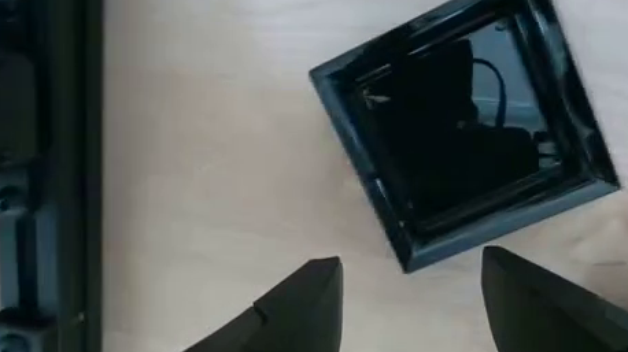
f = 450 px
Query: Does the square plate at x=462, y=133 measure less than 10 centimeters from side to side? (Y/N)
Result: Y
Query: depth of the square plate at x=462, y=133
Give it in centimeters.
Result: Its depth is about 13.6 centimeters.
